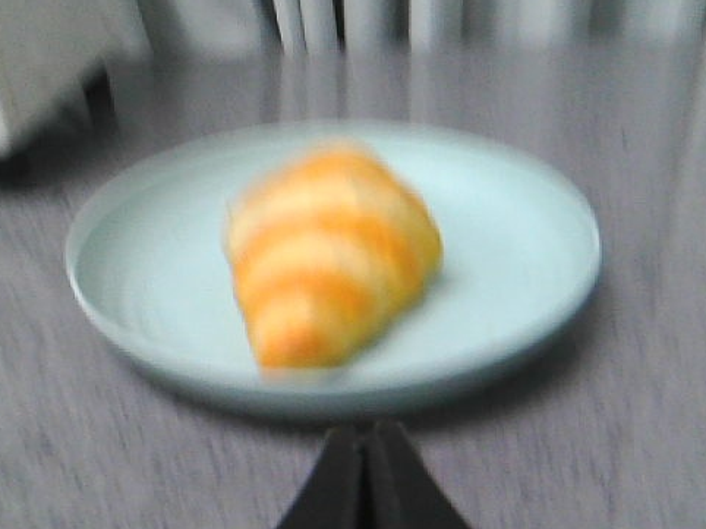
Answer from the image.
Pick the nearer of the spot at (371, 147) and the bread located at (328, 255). The bread located at (328, 255)
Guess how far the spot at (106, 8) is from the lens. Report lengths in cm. 48.4 centimetres
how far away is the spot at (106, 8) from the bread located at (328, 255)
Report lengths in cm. 32.9 centimetres
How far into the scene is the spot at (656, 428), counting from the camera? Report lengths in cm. 21.9 centimetres
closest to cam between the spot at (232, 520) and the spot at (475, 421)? The spot at (232, 520)
